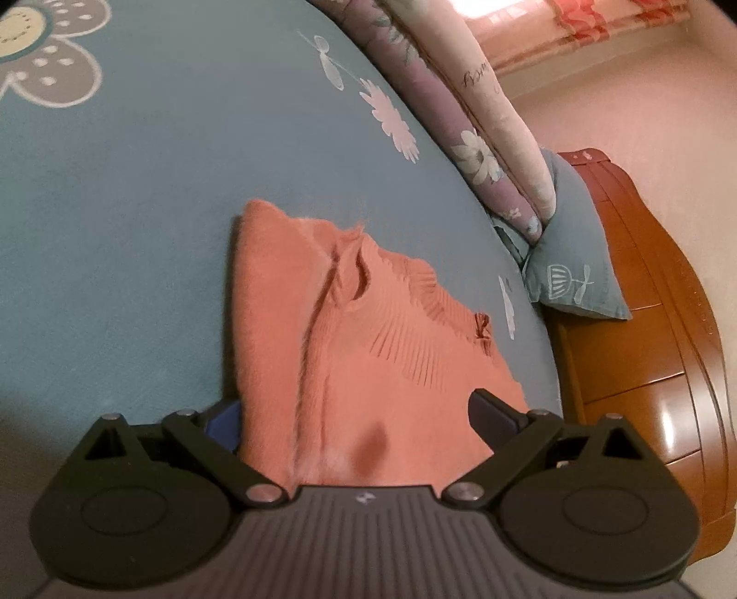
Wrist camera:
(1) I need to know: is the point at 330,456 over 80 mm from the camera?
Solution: Yes.
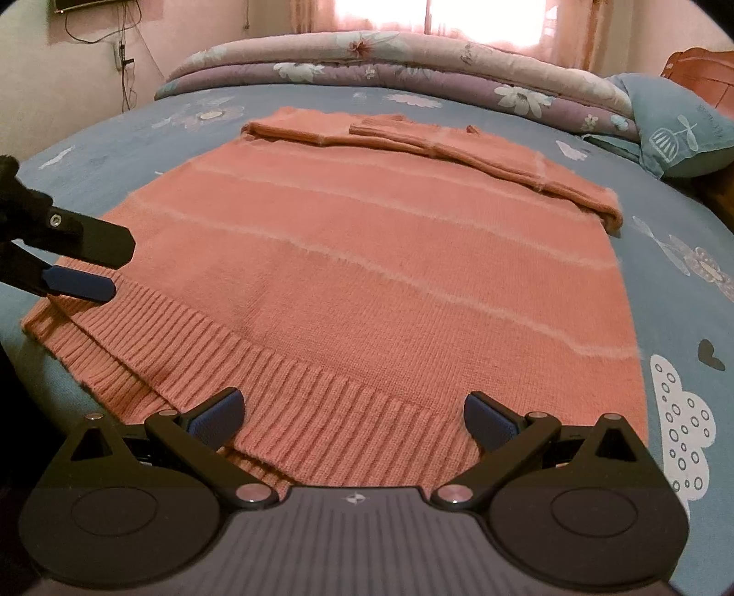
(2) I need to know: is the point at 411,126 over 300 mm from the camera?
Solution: Yes.
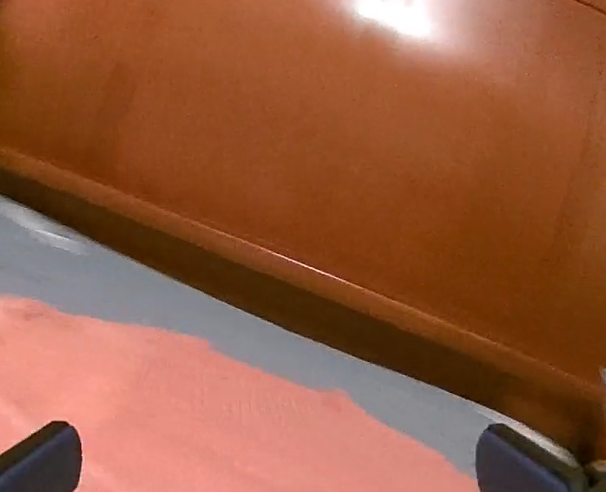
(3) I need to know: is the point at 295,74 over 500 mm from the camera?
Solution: Yes.
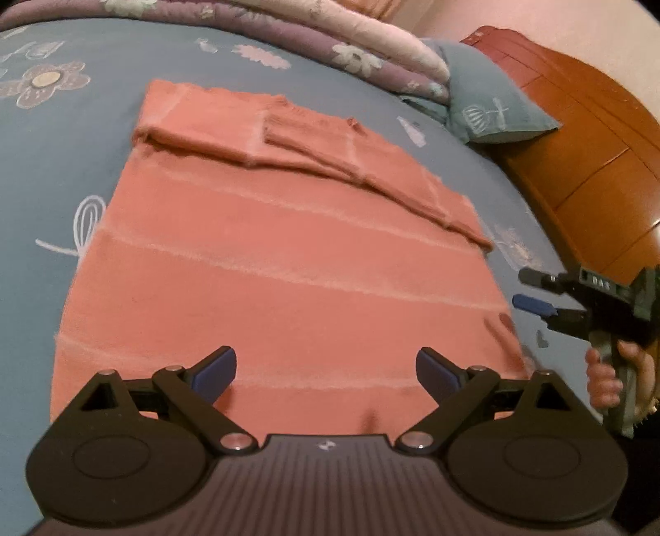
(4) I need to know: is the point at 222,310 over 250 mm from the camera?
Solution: No.
